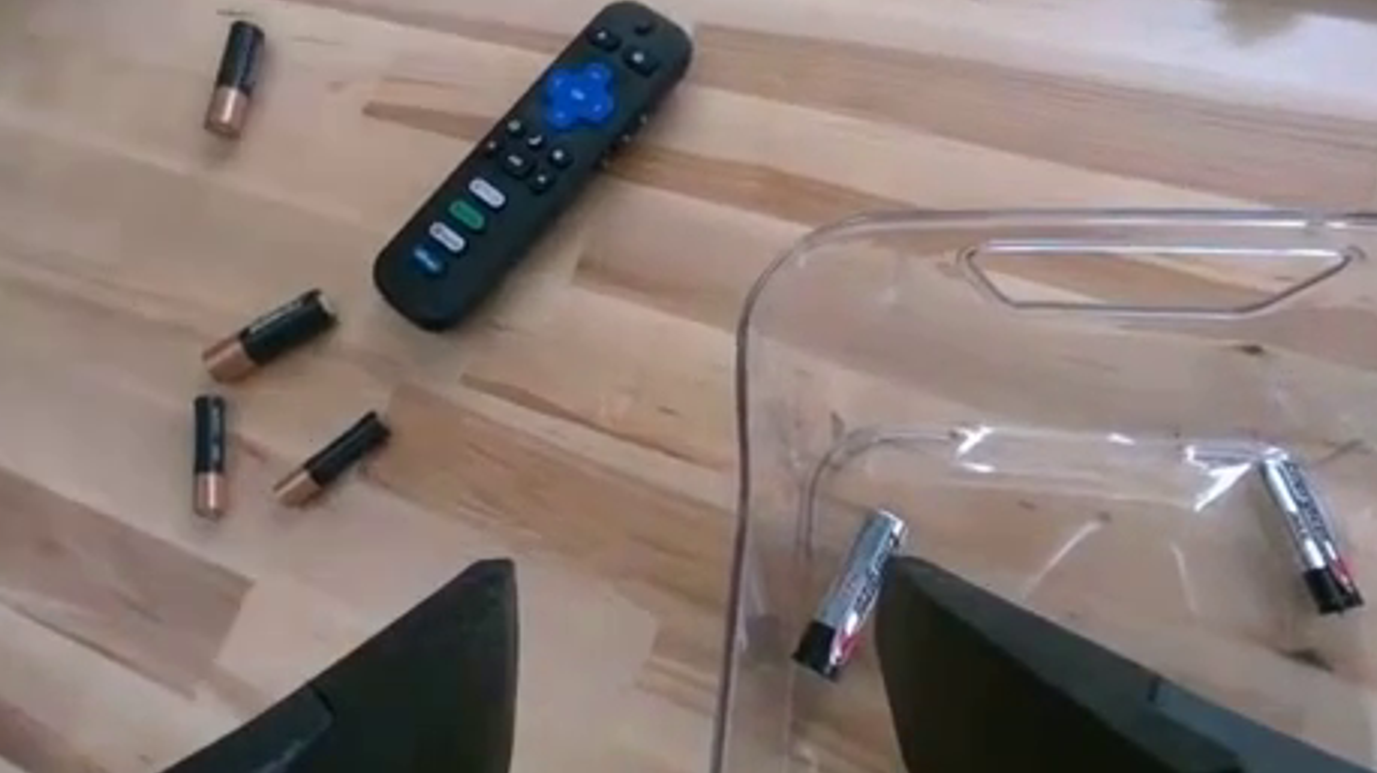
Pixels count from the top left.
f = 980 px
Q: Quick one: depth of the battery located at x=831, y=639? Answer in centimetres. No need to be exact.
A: ~28 centimetres
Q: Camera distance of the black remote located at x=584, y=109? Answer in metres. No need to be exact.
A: ~0.34 metres
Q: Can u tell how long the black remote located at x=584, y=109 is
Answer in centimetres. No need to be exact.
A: ~14 centimetres
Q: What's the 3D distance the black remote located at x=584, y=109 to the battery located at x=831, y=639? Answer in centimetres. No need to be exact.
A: ~20 centimetres
